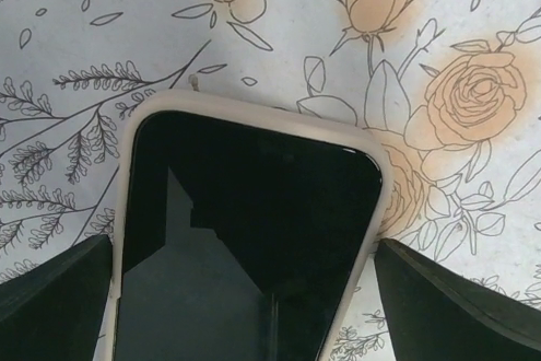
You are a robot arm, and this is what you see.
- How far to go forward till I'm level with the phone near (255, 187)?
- around 0.2in
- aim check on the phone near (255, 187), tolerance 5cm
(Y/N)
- Y
